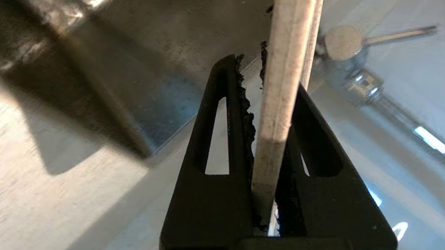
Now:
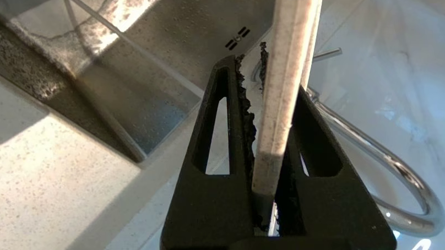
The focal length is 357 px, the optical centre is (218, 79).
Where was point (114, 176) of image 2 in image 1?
[114, 182]
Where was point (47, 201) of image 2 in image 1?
[12, 226]
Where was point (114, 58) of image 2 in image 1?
[117, 14]
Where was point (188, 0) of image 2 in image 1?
out of view
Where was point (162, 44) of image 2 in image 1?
[182, 2]
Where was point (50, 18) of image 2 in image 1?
out of view
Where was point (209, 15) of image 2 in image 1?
out of view
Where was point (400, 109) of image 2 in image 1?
out of view
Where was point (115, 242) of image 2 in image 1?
out of view
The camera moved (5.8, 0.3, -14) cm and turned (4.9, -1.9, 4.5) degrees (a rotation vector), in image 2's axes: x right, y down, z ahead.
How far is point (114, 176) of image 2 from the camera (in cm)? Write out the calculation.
In image 1: (114, 182)
Lens distortion: small
Without the rotation = (114, 182) rotated by (-4.9, 1.9, -4.5) degrees = (134, 223)
Shift in y = 223 − 176 = 47 px
Pixels from centre = 223 − 79 = 144 px
Depth = (focal length × move down − pixels from centre × move ahead) / shift = (357 × 0.3 − 144 × (-14)) / 47 = (107.1 − (-2016)) / 47 = 2123.1 / 47 = 45.2 cm
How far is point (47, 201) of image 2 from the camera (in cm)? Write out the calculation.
In image 1: (12, 226)
Lens distortion: small
Without the rotation = (12, 226) rotated by (-4.9, 1.9, -4.5) degrees = (33, 276)
Shift in y = 276 − 201 = 75 px
Pixels from centre = 276 − 79 = 197 px
Depth = (focal length × move down − pixels from centre × move ahead) / shift = (357 × 0.3 − 197 × (-14)) / 75 = (107.1 − (-2758)) / 75 = 2865.1 / 75 = 38.2 cm
